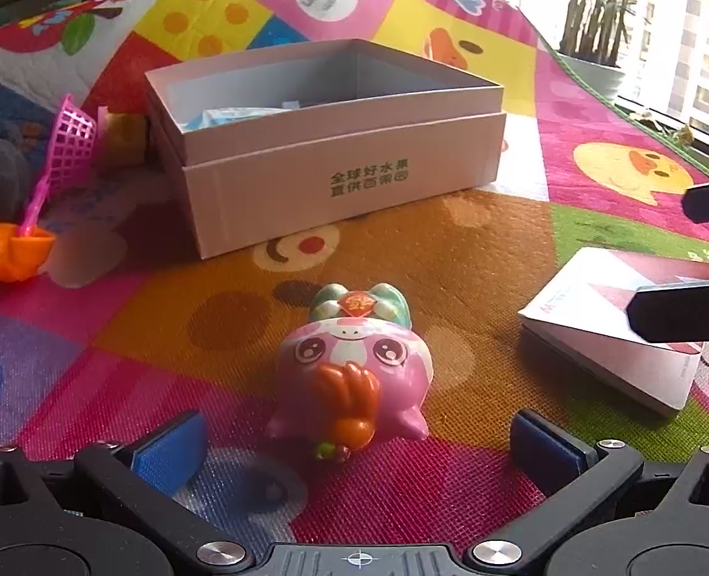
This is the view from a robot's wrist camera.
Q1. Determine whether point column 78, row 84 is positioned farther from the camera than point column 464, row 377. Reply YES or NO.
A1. YES

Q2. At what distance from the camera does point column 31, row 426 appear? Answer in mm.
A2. 150

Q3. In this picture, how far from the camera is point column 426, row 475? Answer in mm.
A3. 142

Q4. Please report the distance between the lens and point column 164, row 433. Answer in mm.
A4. 110

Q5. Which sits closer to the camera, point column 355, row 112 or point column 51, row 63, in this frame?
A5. point column 355, row 112

